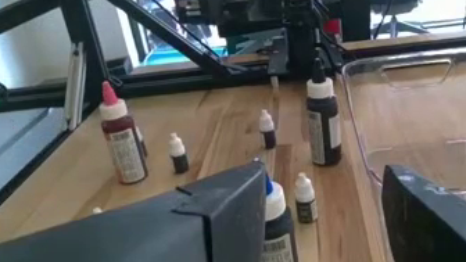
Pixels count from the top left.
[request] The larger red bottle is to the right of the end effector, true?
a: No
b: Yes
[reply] a
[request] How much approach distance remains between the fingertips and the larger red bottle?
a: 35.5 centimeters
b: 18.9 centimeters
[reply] a
